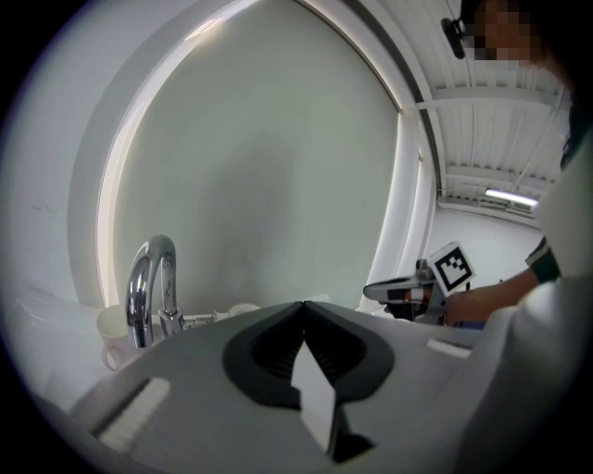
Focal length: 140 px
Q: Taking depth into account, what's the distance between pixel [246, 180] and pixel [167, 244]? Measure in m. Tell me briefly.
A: The distance from pixel [246, 180] to pixel [167, 244] is 0.347 m.
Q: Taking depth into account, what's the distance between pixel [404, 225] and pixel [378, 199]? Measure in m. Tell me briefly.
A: The distance from pixel [404, 225] to pixel [378, 199] is 0.336 m.
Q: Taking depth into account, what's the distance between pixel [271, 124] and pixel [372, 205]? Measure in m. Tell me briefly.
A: The distance from pixel [271, 124] to pixel [372, 205] is 0.855 m.
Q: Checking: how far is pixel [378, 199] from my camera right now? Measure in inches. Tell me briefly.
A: Pixel [378, 199] is at a depth of 39.0 in.
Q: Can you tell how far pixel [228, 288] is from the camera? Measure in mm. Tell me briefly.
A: In camera coordinates, pixel [228, 288] has a depth of 434 mm.
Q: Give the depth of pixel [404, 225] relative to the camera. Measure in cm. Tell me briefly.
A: Pixel [404, 225] sits 101.6 cm from the camera.
